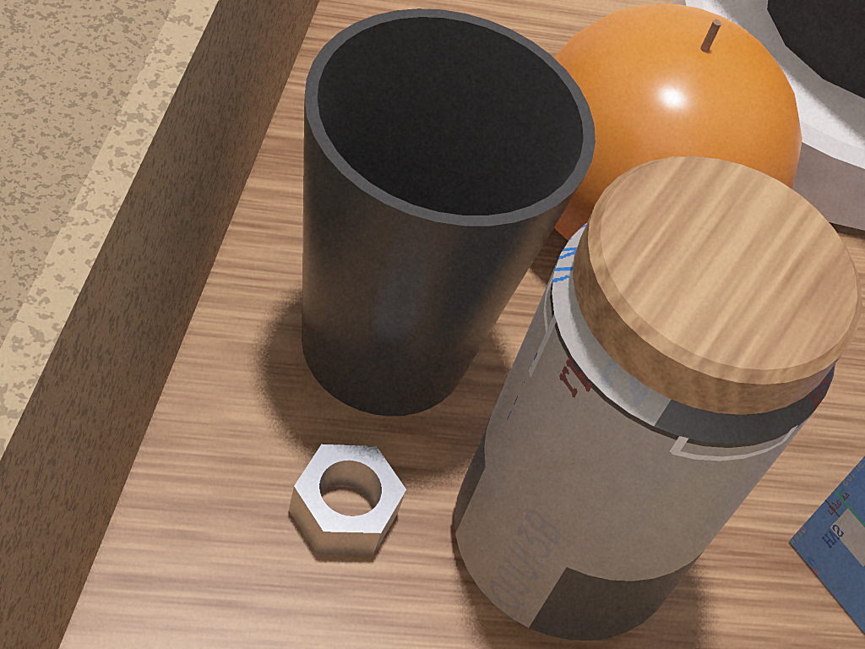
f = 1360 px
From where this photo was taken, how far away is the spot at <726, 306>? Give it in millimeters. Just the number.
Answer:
264
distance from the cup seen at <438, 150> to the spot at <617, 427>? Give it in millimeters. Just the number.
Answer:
123
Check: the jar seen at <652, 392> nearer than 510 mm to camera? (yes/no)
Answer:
Yes
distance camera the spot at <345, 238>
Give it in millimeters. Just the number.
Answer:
321
